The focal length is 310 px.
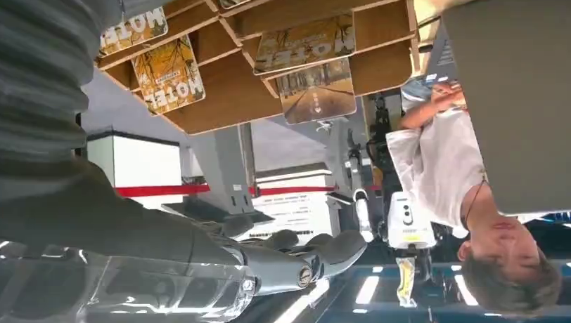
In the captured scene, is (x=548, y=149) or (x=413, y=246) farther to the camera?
(x=413, y=246)

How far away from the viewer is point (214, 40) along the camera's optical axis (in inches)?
8.18

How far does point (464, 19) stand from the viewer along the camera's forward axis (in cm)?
34.7

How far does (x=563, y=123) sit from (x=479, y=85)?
0.256 feet

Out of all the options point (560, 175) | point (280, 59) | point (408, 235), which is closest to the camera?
point (280, 59)

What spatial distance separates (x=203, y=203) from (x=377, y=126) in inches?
54.50

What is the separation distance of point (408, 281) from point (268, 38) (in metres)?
2.033

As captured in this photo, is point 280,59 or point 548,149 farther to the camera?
point 548,149

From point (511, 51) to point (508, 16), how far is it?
0.052 meters

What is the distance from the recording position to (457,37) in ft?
1.109

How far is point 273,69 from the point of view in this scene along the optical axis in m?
0.160

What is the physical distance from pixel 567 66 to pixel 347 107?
0.238 meters

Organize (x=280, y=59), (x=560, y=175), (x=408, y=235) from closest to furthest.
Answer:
1. (x=280, y=59)
2. (x=560, y=175)
3. (x=408, y=235)

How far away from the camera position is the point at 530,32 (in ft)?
1.024

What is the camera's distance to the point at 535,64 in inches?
11.61

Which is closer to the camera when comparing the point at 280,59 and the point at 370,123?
the point at 280,59

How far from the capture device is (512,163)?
0.262 m

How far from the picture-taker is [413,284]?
1893 mm

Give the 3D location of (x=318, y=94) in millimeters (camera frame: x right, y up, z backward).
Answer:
(24, 49, -222)

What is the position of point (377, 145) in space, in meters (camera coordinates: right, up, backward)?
(0.652, 0.111, -2.133)

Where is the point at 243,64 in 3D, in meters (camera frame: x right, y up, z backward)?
(-0.034, 0.080, -0.253)

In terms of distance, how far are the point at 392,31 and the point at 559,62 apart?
0.742ft

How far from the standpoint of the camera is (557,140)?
257 mm
